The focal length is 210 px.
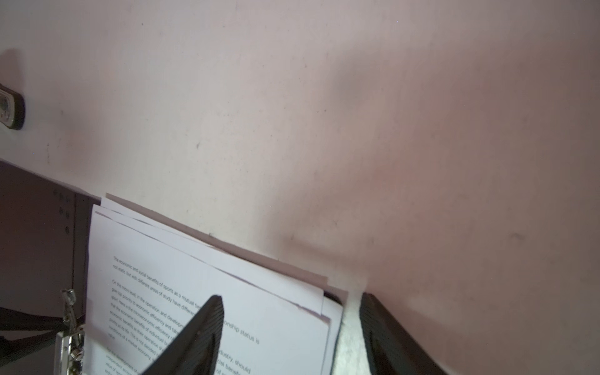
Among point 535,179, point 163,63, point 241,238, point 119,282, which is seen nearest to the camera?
point 535,179

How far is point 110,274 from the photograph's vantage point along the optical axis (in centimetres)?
18.3

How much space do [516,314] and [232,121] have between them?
0.149 metres

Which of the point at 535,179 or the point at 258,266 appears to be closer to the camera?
the point at 535,179

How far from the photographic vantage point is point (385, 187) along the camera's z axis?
9.2 centimetres

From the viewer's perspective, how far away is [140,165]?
0.534ft

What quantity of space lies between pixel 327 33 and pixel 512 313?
13.1 cm

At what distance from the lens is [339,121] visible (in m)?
0.100

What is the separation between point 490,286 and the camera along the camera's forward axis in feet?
0.256

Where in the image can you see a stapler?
(11, 107)

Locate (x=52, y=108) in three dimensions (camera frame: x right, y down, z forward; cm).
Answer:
(-25.4, -7.9, 22.5)

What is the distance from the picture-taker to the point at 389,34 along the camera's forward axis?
0.090 m

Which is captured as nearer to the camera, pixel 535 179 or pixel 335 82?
pixel 535 179

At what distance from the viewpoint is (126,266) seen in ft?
0.568

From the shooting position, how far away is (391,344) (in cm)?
6.7

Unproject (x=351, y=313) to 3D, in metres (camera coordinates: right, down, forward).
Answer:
(0.029, 0.056, 0.099)

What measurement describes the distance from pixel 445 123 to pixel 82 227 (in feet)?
0.968

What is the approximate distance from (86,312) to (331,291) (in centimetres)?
24.8
